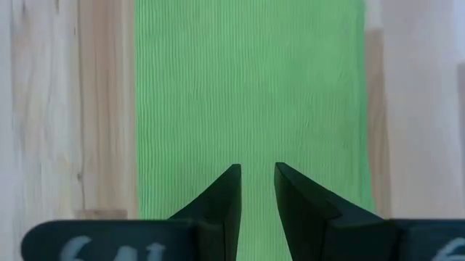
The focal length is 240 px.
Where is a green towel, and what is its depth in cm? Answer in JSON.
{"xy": [251, 69], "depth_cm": 16.5}
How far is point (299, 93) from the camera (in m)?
0.162
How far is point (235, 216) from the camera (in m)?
0.077
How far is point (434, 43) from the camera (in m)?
0.155
